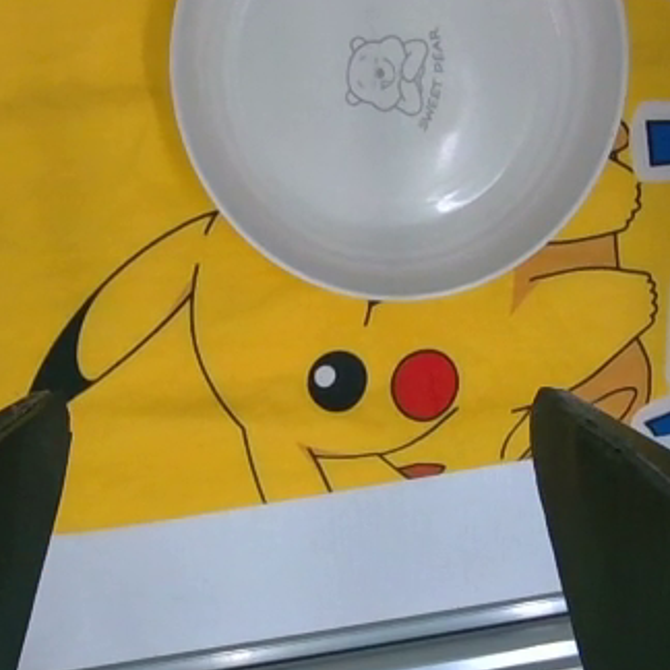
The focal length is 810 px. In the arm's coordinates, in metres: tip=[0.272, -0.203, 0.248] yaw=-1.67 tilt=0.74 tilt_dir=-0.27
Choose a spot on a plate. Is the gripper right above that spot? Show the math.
Plate: at (398, 52)
Spot straight below the gripper: (228, 274)
Gap right in the image ≈ 0.077 m
Gap up in the image ≈ 0.100 m
Image right, in the arm's axes = (cos(yaw), sin(yaw)) = (cos(-1.67), sin(-1.67)) = (-0.099, -0.995)
Image up, in the arm's axes = (-sin(yaw), cos(yaw)) = (0.995, -0.099)
Move = gap right · image right + gap up · image up = 0.077 · (-0.099, -0.995) + 0.100 · (0.995, -0.099) = (0.092, -0.087) m
New position = tip + move = (0.272, -0.203) + (0.092, -0.087) = (0.364, -0.290) m
Length of the move = √(0.092² + (-0.087)²) = 0.127 m
Lined up (within 0.02 m)? 0.127 ≥ 0.02, so no
